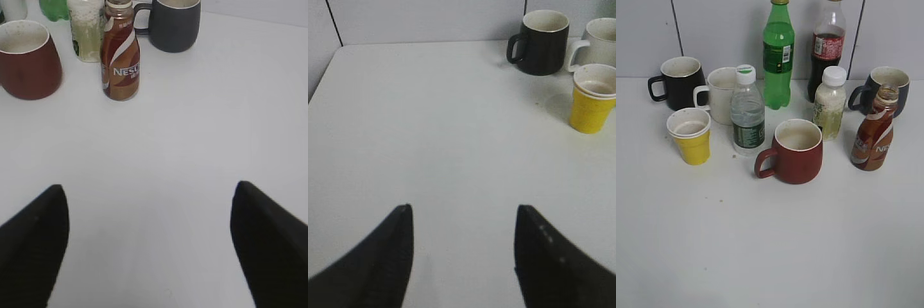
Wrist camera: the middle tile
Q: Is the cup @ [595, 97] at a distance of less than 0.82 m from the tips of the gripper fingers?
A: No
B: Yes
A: B
